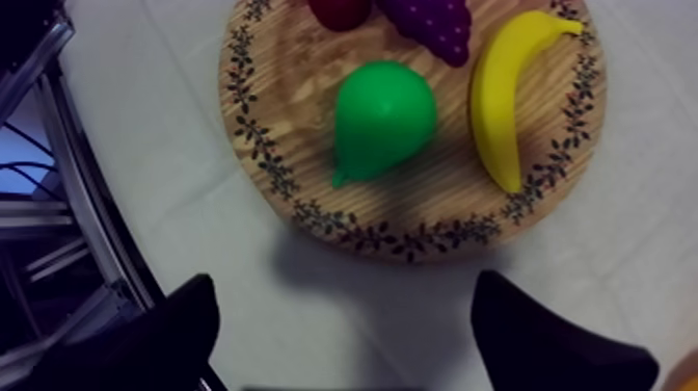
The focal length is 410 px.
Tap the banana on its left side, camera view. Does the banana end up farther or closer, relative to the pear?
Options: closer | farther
farther
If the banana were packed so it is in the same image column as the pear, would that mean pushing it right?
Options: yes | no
no
